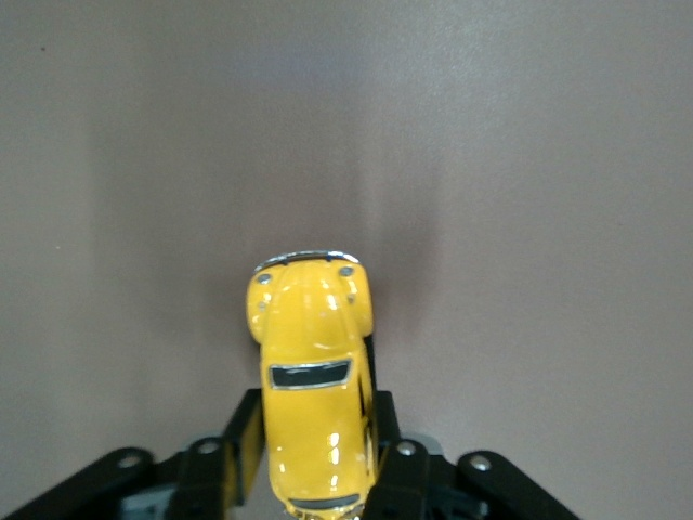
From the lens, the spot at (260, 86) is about 159 mm away.
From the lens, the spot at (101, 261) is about 167 mm away.
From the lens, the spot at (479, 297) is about 167 mm away.
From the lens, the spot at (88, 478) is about 103 mm away.
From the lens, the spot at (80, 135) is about 162 mm away.
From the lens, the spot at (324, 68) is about 158 mm away.
